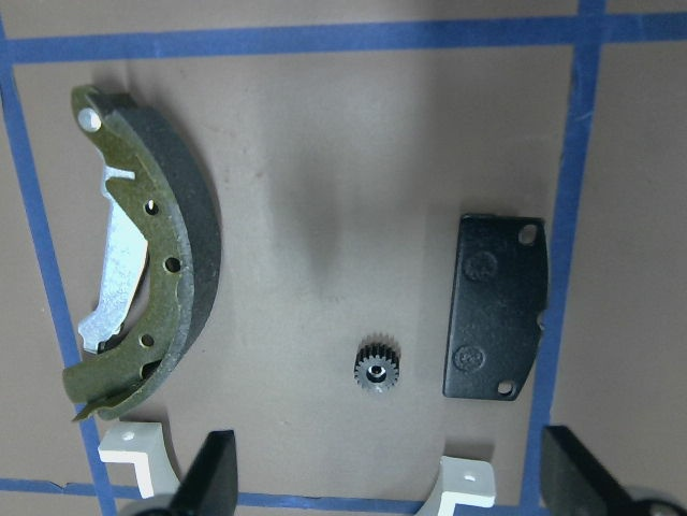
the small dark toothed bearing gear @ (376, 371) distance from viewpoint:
24.1 centimeters
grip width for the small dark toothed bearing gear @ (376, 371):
2.1 centimeters
